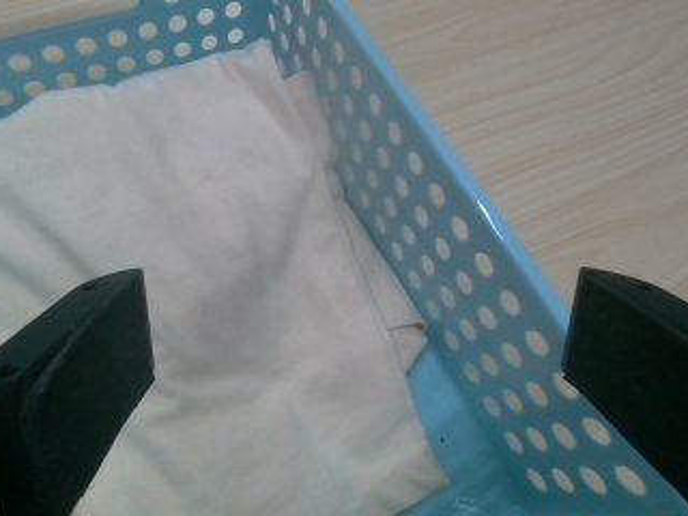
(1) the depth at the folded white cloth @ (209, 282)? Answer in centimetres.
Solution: Roughly 17.7 centimetres.
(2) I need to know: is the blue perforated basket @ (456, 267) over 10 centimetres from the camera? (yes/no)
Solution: Yes.
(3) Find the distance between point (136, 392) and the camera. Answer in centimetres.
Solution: Close to 8.5 centimetres.
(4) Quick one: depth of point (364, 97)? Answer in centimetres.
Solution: The camera is 19.1 centimetres from point (364, 97).
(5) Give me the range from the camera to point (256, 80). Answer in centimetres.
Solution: Roughly 21.5 centimetres.
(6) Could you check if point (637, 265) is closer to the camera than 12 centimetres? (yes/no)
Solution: No.
